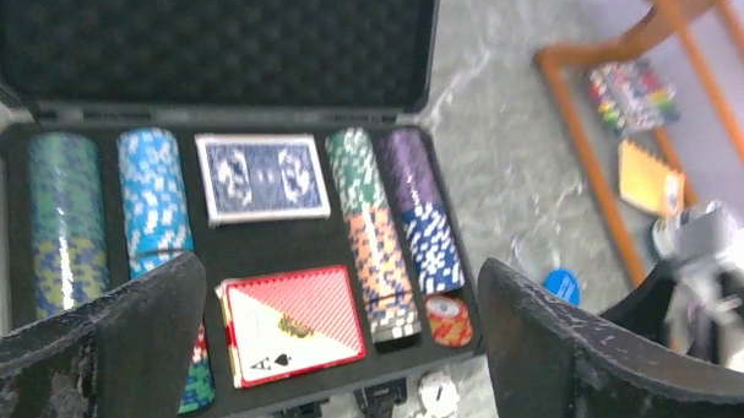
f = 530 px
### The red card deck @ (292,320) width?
About 8.9 cm

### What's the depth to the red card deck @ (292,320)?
About 35.2 cm

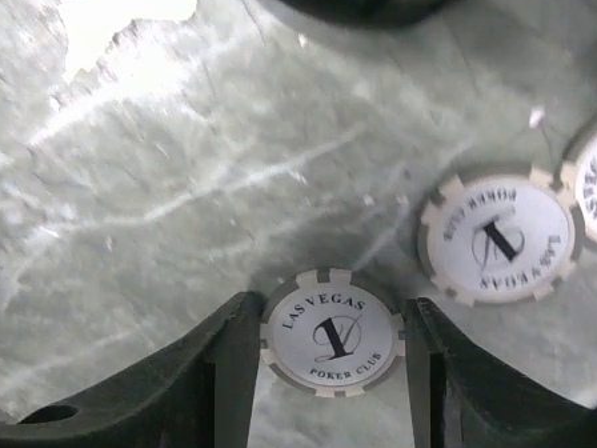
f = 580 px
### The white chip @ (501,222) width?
About 3.9 cm

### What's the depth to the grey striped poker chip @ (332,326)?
About 15.3 cm

